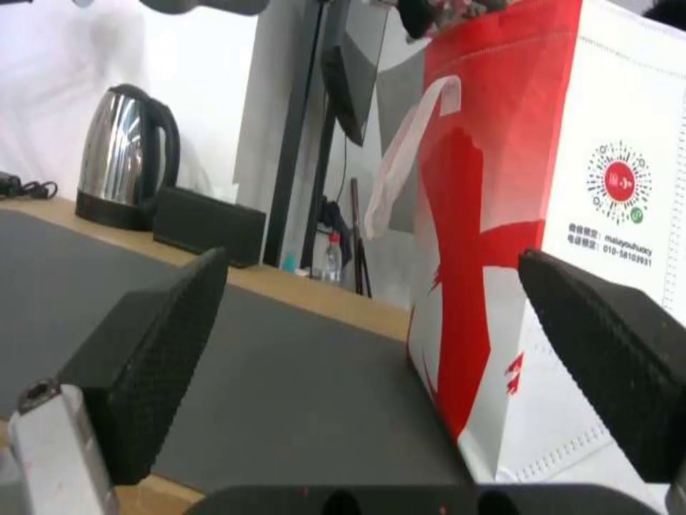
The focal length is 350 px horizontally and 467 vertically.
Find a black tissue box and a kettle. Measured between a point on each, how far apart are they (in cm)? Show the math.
Black tissue box: pixel (194, 222), depth ≈ 76.6 cm
Kettle: pixel (120, 181), depth ≈ 77.2 cm
Difference across the image ≈ 18.3 cm
Depth difference = 77.2 − 76.6 = 0.6 cm
Distance = √(difference across the image² + depth difference²) = √(18.3² + 0.6²) = 18.3 cm
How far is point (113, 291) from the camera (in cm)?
44.4
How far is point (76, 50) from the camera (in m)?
0.889
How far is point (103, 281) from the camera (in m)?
0.462
